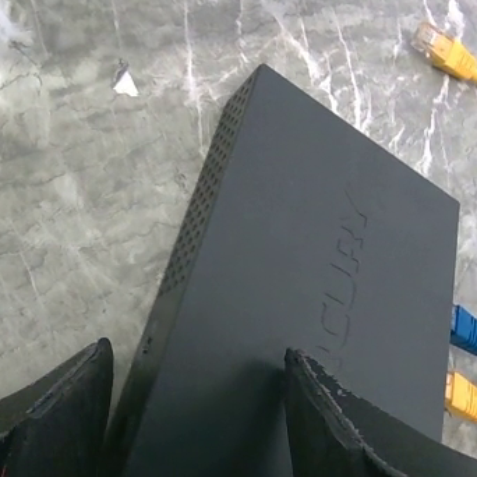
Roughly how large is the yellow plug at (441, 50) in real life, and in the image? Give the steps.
True size ≈ 3.7 cm
Endpoints: (415, 34), (474, 71)
Apparent size = √((474 - 415)² + (71 - 34)²) = 70 px
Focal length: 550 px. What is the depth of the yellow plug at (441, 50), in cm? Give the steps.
Depth = focal length · true size / apparent size = 550 · 3.7 / 70 = 29.1 cm
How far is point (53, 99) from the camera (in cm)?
17.0
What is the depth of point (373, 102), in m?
0.251
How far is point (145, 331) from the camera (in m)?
0.160
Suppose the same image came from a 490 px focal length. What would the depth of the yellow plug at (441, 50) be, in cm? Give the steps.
Depth = focal length · true size / apparent size = 490 · 3.7 / 70 = 25.9 cm
